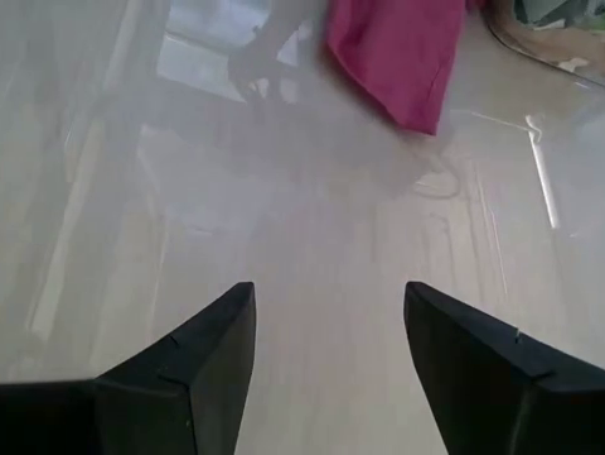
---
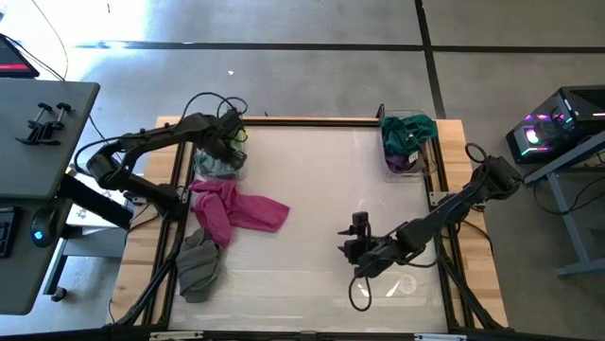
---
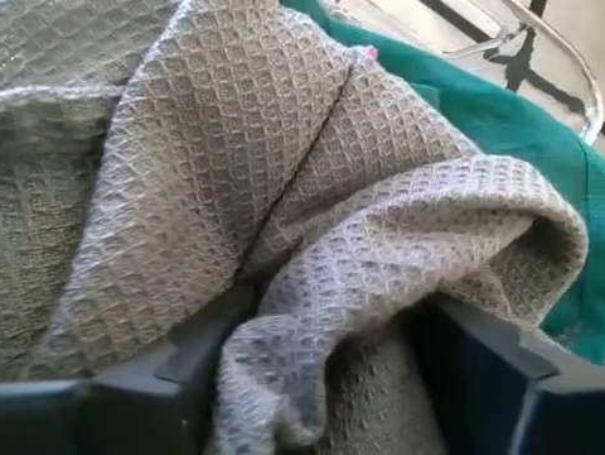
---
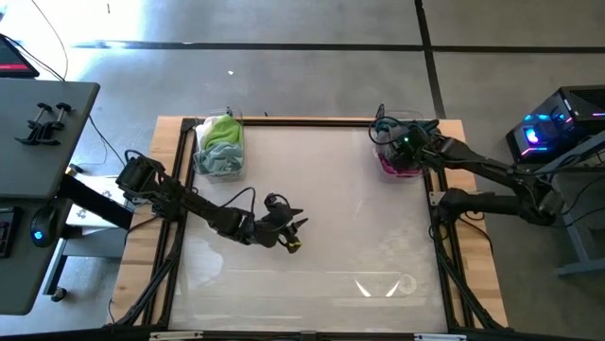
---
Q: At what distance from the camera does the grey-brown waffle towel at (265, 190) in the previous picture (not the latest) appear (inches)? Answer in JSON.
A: {"estimate_in": 3.9}
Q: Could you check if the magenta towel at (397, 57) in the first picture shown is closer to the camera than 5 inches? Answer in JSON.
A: {"estimate": false}
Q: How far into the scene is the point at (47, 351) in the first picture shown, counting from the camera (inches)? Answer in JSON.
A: {"estimate_in": 6.2}
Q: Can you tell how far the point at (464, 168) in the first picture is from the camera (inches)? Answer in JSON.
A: {"estimate_in": 12.5}
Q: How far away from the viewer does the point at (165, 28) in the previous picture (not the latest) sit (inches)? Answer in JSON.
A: {"estimate_in": 4.0}
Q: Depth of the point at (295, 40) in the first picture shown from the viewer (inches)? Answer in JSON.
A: {"estimate_in": 11.3}
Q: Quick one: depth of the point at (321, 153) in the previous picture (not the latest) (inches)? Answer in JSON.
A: {"estimate_in": 3.9}
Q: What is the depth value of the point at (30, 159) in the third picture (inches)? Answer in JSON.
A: {"estimate_in": 3.8}
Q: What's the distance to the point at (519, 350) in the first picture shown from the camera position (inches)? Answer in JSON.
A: {"estimate_in": 2.7}
